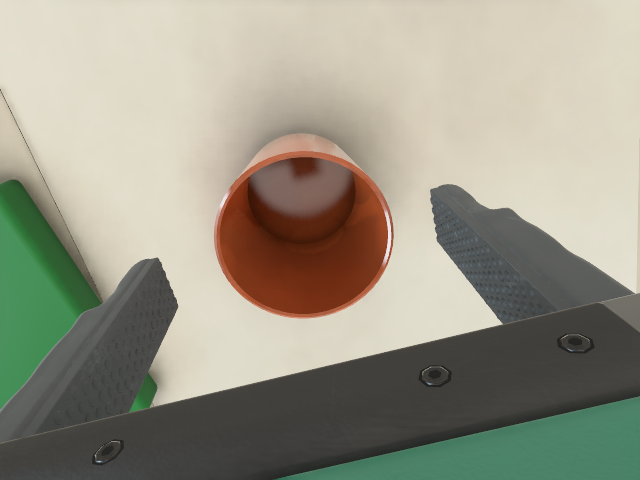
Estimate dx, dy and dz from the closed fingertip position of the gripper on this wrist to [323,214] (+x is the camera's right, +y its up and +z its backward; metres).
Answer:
(0.010, 0.020, -0.095)

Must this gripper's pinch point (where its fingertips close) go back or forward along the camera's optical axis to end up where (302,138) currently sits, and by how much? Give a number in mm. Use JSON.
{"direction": "forward", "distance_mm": 53}

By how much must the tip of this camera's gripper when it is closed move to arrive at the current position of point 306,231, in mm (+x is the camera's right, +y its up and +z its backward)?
(0, 9, -98)

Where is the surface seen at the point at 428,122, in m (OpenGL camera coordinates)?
(0.065, 0.070, -0.272)

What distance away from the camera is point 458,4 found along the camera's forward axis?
249mm

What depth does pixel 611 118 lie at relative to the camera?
277mm

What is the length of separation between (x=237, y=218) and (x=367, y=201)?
7.0cm

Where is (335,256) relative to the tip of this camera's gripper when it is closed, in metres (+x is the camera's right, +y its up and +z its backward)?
(0.017, -0.006, -0.074)

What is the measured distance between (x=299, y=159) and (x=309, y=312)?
9.6cm

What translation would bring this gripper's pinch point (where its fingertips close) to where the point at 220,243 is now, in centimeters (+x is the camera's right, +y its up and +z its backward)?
(-3.6, 0.2, -1.7)

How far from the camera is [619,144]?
0.283 metres

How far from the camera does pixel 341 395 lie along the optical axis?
68 millimetres

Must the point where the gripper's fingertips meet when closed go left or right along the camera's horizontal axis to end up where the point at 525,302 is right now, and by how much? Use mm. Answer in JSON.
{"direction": "right", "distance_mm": 57}

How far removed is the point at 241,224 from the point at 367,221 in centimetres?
6.8

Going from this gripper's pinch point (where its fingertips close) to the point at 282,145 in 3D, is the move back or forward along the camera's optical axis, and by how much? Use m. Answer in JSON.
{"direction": "forward", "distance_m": 0.033}

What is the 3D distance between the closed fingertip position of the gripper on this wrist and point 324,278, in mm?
62

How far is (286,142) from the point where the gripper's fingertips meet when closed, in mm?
68

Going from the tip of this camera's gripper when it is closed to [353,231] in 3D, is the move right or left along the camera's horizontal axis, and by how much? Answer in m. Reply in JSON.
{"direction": "right", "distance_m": 0.028}

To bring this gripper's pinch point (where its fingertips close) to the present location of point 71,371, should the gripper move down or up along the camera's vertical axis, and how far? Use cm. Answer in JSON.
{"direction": "down", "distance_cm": 3.0}

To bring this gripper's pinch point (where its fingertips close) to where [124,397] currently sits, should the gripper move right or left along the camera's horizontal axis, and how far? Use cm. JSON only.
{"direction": "left", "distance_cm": 4.9}
